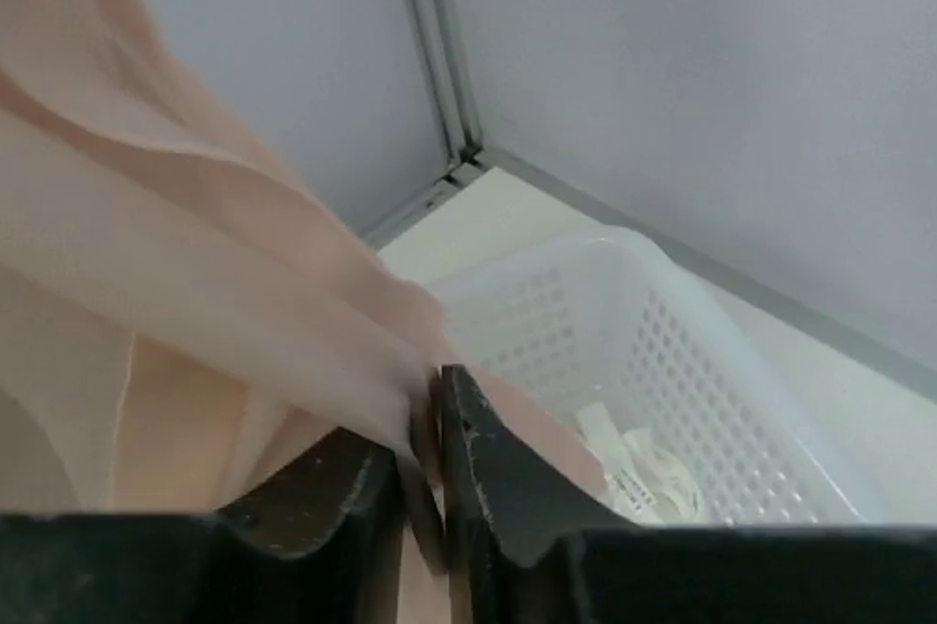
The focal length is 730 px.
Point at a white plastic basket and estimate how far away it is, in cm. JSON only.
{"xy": [586, 316], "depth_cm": 42.6}
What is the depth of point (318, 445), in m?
0.10
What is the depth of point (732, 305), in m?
0.48
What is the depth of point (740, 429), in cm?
33.7
